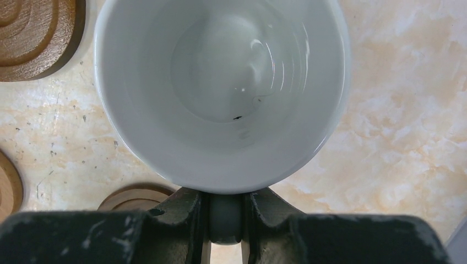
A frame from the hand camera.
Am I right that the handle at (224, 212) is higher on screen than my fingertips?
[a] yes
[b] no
b
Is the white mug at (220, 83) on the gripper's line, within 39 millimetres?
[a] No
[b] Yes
b
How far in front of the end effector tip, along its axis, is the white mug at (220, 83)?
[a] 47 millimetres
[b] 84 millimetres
a
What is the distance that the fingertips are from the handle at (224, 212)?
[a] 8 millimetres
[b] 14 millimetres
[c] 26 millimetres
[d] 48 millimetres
d
